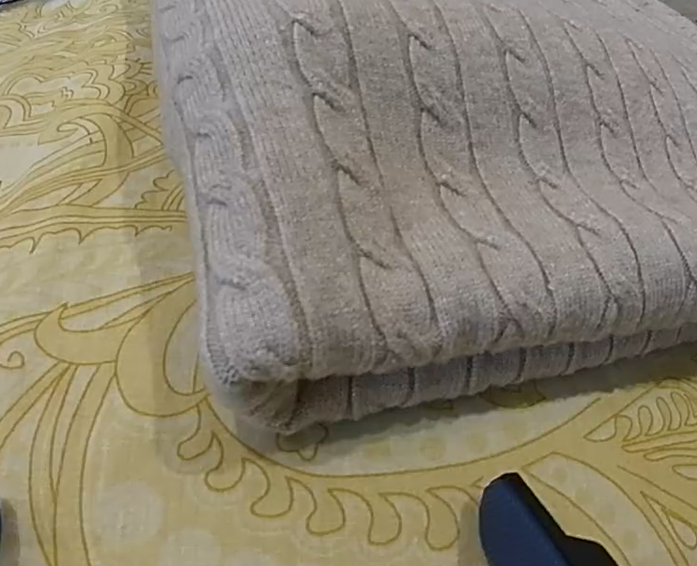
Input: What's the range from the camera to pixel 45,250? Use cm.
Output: around 14.2 cm
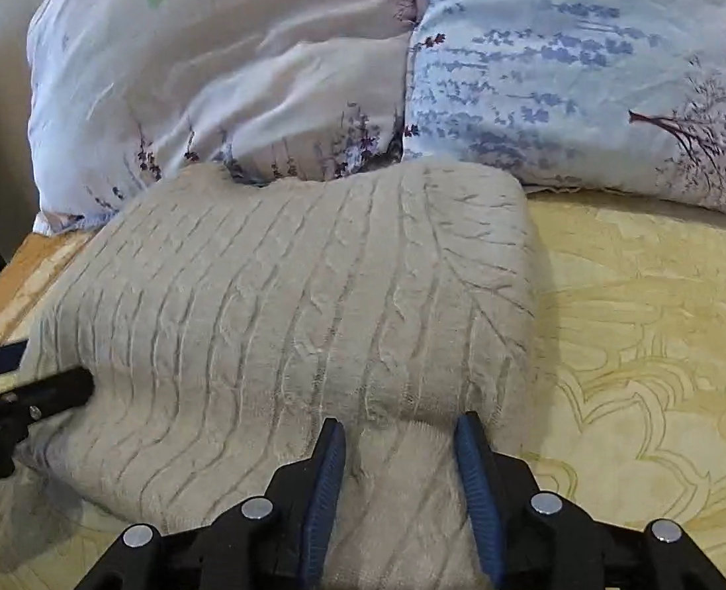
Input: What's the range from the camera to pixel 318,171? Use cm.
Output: around 30.7 cm
